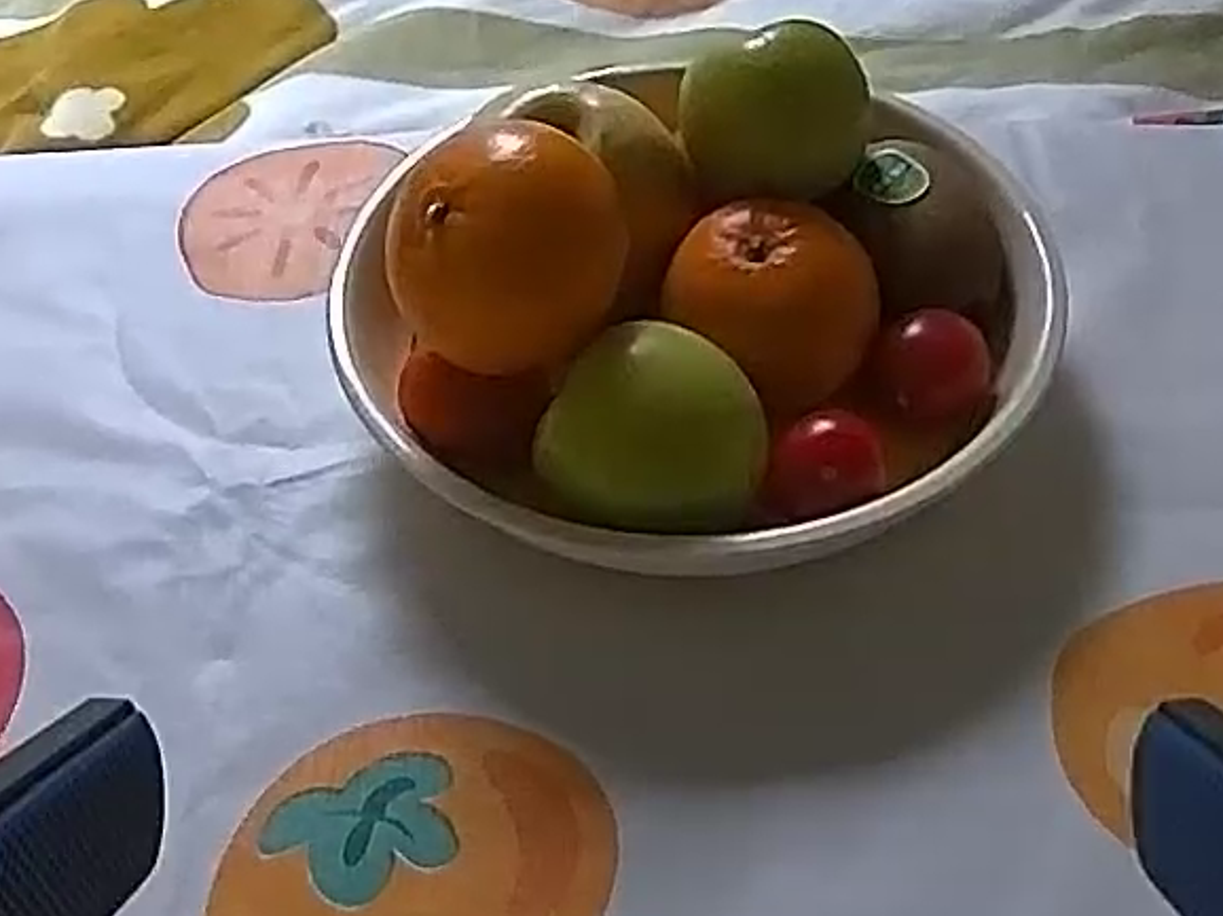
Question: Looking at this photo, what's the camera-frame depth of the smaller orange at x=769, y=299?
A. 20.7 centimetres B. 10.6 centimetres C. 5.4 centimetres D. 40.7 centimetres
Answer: D. 40.7 centimetres

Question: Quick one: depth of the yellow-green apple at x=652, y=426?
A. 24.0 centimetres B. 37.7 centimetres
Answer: B. 37.7 centimetres

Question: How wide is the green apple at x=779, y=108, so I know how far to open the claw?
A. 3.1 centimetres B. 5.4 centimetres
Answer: B. 5.4 centimetres

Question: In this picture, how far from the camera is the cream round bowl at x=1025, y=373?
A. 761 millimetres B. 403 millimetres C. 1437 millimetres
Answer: B. 403 millimetres

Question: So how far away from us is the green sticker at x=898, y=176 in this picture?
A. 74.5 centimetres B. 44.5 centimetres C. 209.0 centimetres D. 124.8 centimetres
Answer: B. 44.5 centimetres

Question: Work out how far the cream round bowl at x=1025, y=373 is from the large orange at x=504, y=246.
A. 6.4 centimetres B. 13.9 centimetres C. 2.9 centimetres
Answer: B. 13.9 centimetres

